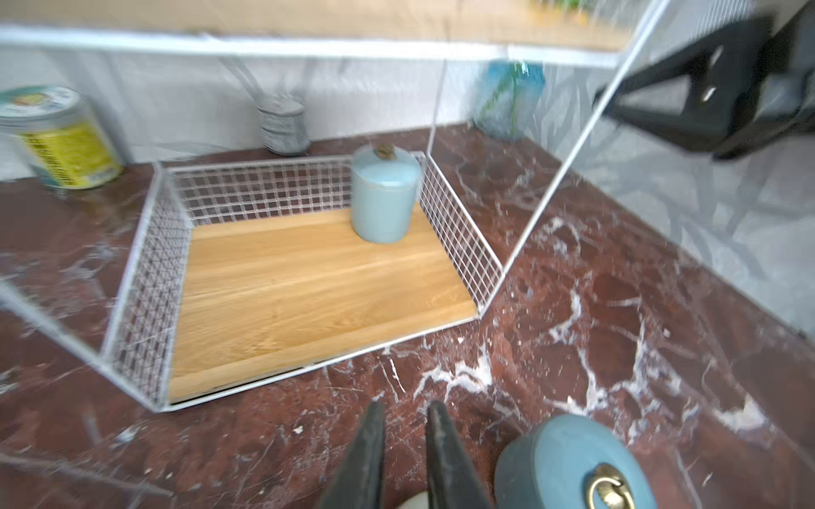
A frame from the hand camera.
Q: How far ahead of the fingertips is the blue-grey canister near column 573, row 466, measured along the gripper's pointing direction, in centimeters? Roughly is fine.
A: About 4 cm along the axis.
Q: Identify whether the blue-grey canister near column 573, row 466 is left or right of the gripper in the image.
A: My answer: right.
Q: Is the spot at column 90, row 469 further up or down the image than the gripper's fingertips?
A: In the image, the spot at column 90, row 469 appears further down.
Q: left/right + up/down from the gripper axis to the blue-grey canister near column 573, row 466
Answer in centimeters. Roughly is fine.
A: Go 10 cm to the right and 10 cm down.
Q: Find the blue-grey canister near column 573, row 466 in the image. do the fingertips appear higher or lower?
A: In the image, the fingertips appear higher than the blue-grey canister near column 573, row 466.
